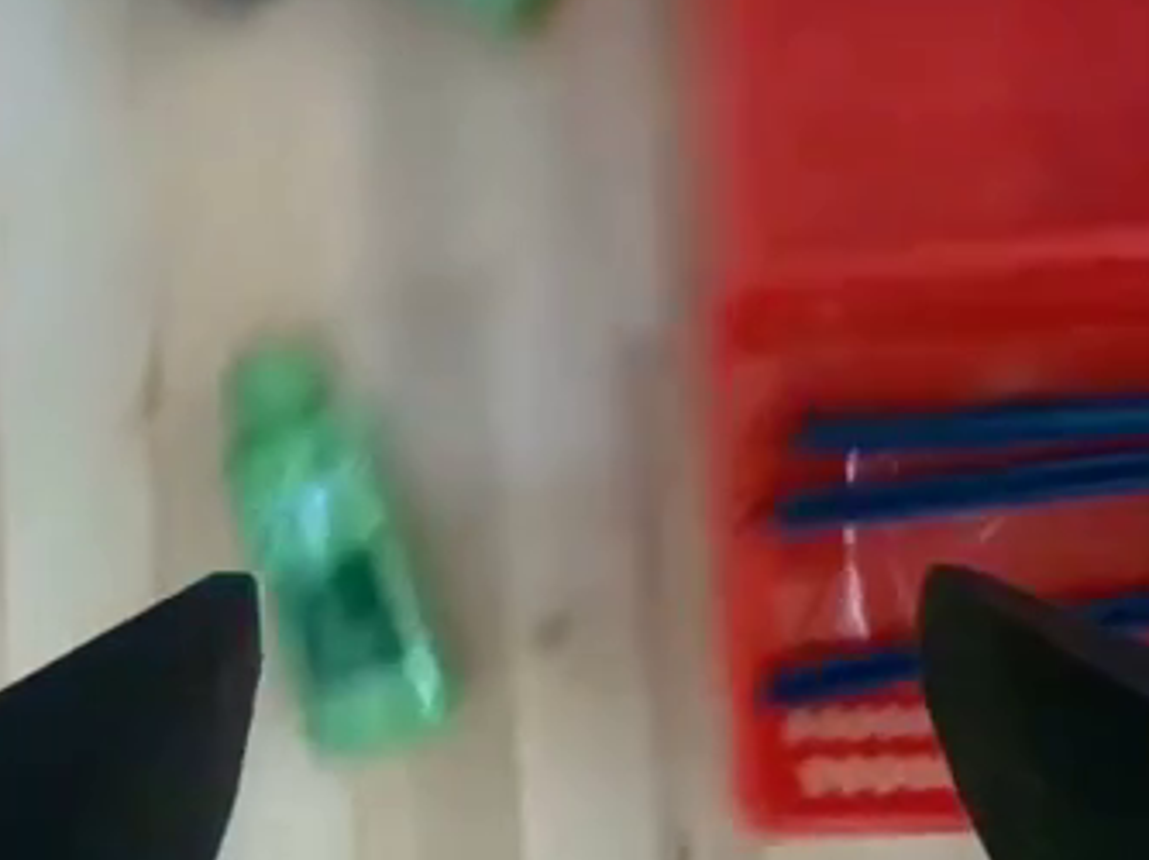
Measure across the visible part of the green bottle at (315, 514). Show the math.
Real span ≈ 9.8 cm
Endpoints: (259, 350), (394, 747)
Apparent span = √((394 - 259)² + (747 - 350)²) = 419 px
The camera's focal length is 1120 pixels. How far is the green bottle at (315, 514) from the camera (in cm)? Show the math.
Distance = focal length · real span / apparent span = 1120 · 9.8 / 419 = 26.2 cm
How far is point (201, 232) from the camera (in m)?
0.288
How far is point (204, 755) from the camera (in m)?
0.091
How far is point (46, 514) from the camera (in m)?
0.293
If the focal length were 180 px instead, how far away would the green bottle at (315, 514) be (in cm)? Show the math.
Distance = focal length · real span / apparent span = 180 · 9.8 / 419 = 4.2 cm
